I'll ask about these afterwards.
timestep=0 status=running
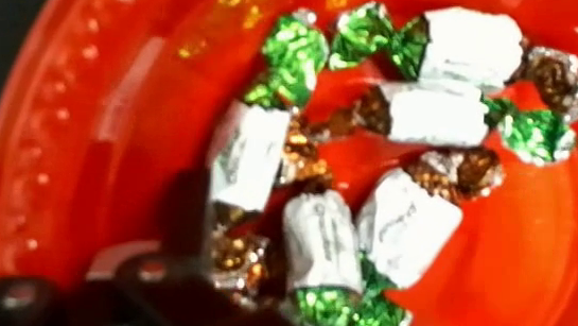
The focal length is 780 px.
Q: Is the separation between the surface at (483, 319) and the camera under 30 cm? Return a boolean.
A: True
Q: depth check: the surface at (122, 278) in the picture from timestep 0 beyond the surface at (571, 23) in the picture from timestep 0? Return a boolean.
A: False
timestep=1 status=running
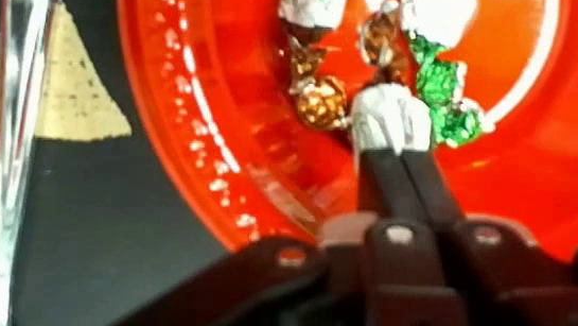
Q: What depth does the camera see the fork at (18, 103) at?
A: ~21 cm
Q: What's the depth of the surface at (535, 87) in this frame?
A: ~25 cm
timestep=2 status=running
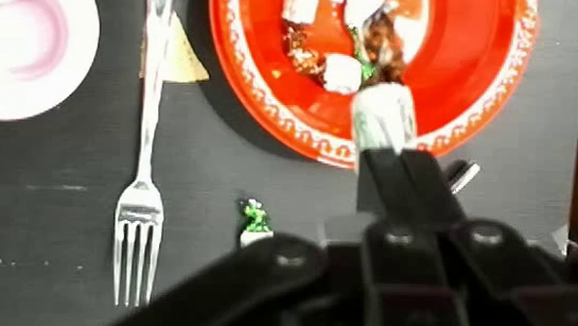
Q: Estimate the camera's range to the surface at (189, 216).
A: ~45 cm
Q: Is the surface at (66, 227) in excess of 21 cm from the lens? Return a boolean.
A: True
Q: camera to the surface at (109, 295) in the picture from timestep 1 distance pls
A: ~23 cm
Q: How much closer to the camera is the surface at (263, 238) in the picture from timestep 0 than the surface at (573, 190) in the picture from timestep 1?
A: 6 cm
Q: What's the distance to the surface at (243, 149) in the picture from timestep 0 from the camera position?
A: ~16 cm
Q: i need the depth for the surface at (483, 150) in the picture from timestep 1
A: ~24 cm
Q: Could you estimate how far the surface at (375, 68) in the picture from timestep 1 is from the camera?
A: ~23 cm
